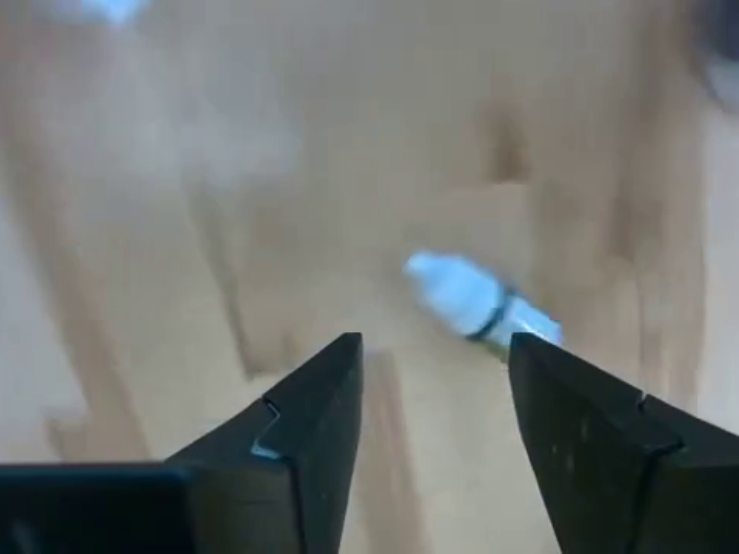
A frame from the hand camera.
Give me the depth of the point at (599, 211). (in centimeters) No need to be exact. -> 14 centimeters
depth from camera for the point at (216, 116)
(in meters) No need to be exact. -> 0.13 meters
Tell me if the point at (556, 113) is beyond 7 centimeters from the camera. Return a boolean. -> True
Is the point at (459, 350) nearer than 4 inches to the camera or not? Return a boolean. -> False
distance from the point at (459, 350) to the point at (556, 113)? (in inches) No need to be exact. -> 3 inches
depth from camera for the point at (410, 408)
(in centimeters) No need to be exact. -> 16 centimeters
